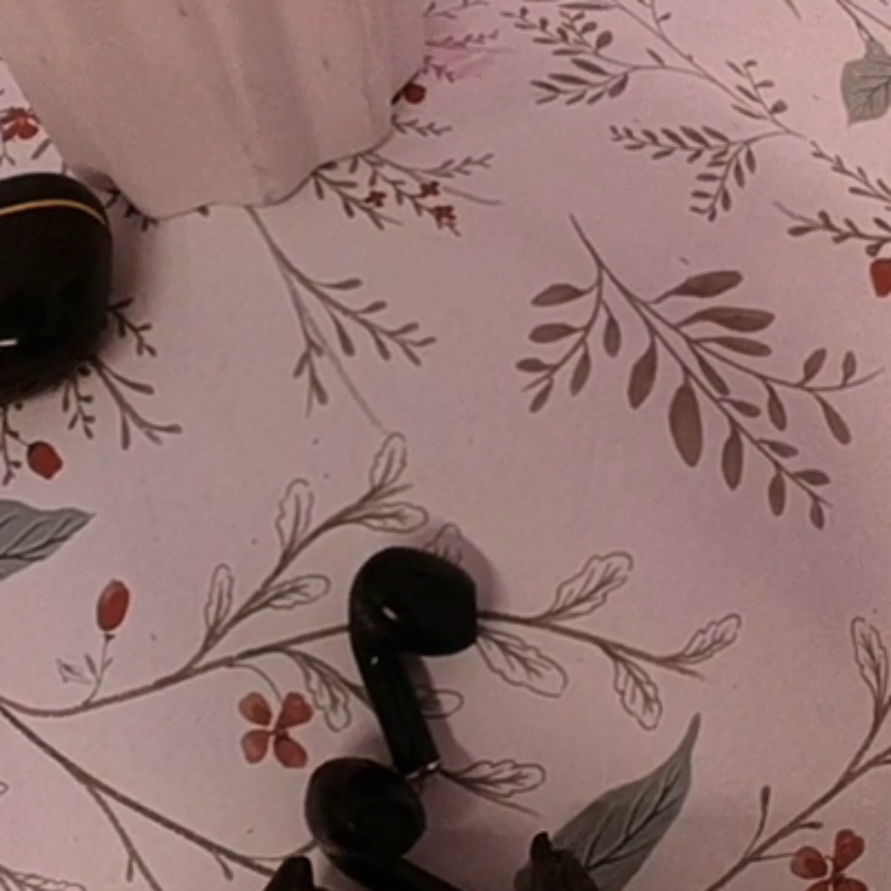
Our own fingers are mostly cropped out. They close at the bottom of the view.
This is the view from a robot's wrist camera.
Input: Which direction, up or down in its own view, must the hand go to point right at the white vase near (198, 85)?
Output: up
Input: What is the full left/right, up/down, forward/back move of the jaws toward the glossy black earbud near (409, 601)?
Output: 2 mm to the left, 32 mm up, 23 mm forward
Input: Looking down the gripper's axis, how far ahead of the tips is the white vase near (198, 85)?
Output: 61 mm
Input: Which side of the fingers is the white vase near (198, 85) on, and how far over?
Output: 36 mm to the left
